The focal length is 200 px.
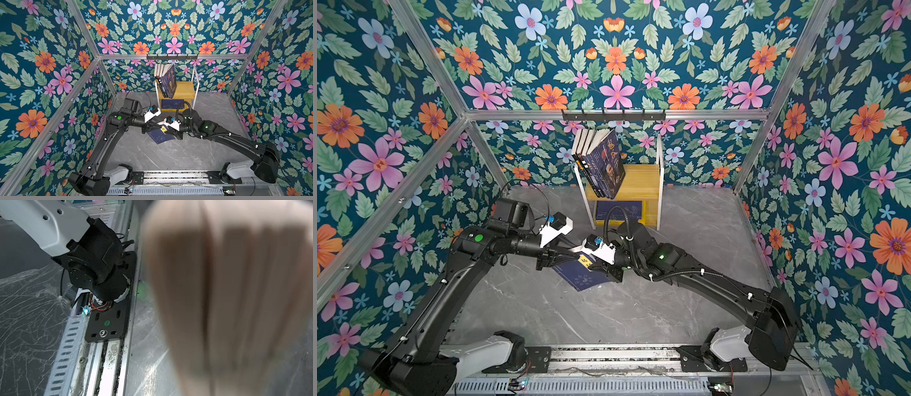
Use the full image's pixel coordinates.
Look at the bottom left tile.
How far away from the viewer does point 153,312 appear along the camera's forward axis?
41.6 cm

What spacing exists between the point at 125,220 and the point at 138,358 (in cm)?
36.5

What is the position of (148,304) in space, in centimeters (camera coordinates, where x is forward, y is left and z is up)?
(42.8, 1.2, -1.2)

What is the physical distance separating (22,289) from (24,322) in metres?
0.088

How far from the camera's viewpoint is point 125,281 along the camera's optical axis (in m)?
0.439

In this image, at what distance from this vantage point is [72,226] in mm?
307

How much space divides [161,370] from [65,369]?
166 millimetres

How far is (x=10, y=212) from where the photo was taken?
287 millimetres

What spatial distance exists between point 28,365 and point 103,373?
0.135m

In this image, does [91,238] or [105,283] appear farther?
[105,283]

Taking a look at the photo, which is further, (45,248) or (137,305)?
(137,305)

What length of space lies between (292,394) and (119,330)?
0.312 metres

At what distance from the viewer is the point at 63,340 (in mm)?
440

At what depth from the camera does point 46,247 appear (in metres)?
0.314

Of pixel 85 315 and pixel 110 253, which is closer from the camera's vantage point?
pixel 110 253

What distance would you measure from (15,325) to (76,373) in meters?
0.177

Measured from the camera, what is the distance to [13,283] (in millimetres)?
556

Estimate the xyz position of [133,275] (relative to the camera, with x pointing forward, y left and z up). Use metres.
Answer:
(0.475, 0.045, 0.049)

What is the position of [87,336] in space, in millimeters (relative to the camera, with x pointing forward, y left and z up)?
(420, 117, -64)

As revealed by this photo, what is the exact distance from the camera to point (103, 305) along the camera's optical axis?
440 mm

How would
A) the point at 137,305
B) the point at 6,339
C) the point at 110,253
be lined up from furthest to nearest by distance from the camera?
the point at 6,339 > the point at 137,305 > the point at 110,253

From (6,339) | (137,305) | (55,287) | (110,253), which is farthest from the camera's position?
(55,287)

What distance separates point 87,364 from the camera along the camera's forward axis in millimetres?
399
